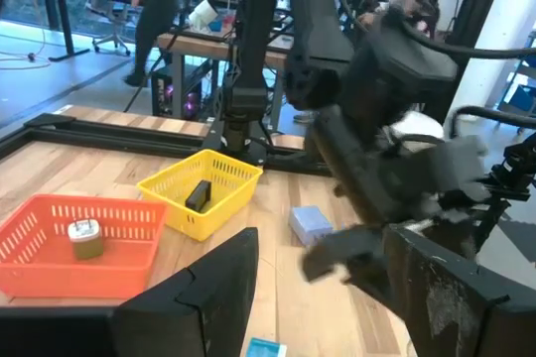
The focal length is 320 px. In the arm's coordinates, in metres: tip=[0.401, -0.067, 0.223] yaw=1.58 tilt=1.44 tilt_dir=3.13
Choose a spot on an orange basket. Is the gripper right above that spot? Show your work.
Orange basket: at (37, 276)
Spot straight below the gripper: below the image
Gap right in the image ≈ -0.225 m
Gap up in the image ≈ 0.133 m
Image right, in the arm's axes = (cos(yaw), sin(yaw)) = (cos(1.58), sin(1.58)) = (-0.009, 1.000)
Image up, in the arm's axes = (-sin(yaw), cos(yaw)) = (-1.000, -0.009)
Move = gap right · image right + gap up · image up = -0.225 · (-0.009, 1.000) + 0.133 · (-1.000, -0.009) = (-0.131, -0.226) m
Target = tip + move = (0.401, -0.067) + (-0.131, -0.226) = (0.270, -0.293) m
Distance to move = √((-0.131)² + (-0.226)²) = 0.261 m
Lined up (within 0.02 m)? 0.261 ≥ 0.02, so no
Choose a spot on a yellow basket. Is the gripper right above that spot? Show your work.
Yellow basket: at (167, 187)
Spot straight below the gripper: below the image
Gap right in the image ≈ -0.171 m
Gap up in the image ≈ 0.323 m
Image right, in the arm's axes = (cos(yaw), sin(yaw)) = (cos(1.58), sin(1.58)) = (-0.009, 1.000)
Image up, in the arm's axes = (-sin(yaw), cos(yaw)) = (-1.000, -0.009)
Move = gap right · image right + gap up · image up = -0.171 · (-0.009, 1.000) + 0.323 · (-1.000, -0.009) = (-0.321, -0.174) m
Target = tip + move = (0.401, -0.067) + (-0.321, -0.174) = (0.080, -0.241) m
Distance to move = √((-0.321)² + (-0.174)²) = 0.365 m
Lined up (within 0.02 m)? 0.365 ≥ 0.02, so no
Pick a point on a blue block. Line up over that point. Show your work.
Blue block: at (310, 224)
Spot straight below the gripper: below the image
Gap right in the image ≈ 0.042 m
Gap up in the image ≈ 0.290 m
Image right, in the arm's axes = (cos(yaw), sin(yaw)) = (cos(1.58), sin(1.58)) = (-0.009, 1.000)
Image up, in the arm's axes = (-sin(yaw), cos(yaw)) = (-1.000, -0.009)
Move = gap right · image right + gap up · image up = 0.042 · (-0.009, 1.000) + 0.290 · (-1.000, -0.009) = (-0.290, 0.039) m
Target = tip + move = (0.401, -0.067) + (-0.290, 0.039) = (0.111, -0.028) m
Distance to move = √((-0.290)² + 0.039²) = 0.293 m
Already lined up (within 0.02 m)? 0.293 ≥ 0.02, so no
